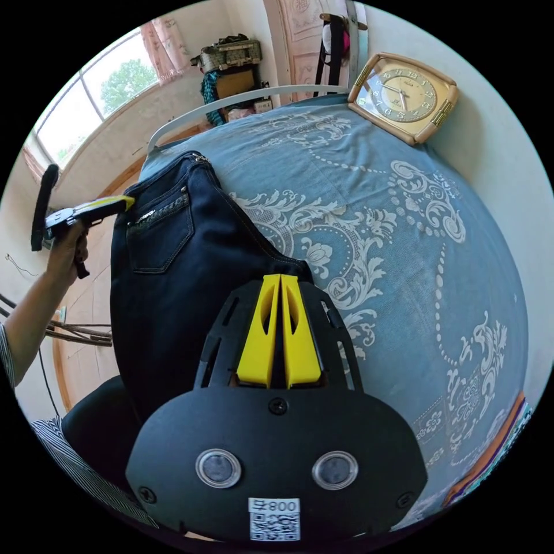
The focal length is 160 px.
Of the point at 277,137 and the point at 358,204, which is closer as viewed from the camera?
the point at 358,204

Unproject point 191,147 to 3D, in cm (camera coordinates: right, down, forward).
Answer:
(-48.7, -74.9, 63.9)

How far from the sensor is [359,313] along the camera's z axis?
0.324 meters

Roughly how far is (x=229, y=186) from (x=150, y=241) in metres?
0.311

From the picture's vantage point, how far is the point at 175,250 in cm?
37.5

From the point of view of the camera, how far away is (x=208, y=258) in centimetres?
34.0

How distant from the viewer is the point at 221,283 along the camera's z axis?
322mm

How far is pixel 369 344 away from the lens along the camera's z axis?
301 millimetres

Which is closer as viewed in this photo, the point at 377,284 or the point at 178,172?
the point at 377,284

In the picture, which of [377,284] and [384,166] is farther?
[384,166]

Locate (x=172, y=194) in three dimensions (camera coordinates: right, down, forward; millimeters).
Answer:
(-359, -294, 428)

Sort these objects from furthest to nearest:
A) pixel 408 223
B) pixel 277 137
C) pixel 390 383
1. pixel 277 137
2. pixel 408 223
3. pixel 390 383

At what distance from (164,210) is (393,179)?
0.794 metres

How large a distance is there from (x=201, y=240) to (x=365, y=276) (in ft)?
1.292

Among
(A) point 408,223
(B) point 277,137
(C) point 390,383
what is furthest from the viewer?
(B) point 277,137

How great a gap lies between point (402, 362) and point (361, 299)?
17.9 centimetres

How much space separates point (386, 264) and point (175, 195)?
65.4 centimetres

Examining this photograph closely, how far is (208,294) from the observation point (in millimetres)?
320

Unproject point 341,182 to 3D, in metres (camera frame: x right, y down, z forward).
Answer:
(0.200, -0.321, 0.443)

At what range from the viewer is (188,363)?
28.9cm

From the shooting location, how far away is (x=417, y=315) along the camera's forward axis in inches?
11.86

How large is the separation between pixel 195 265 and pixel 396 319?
0.473 meters

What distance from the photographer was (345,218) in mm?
398
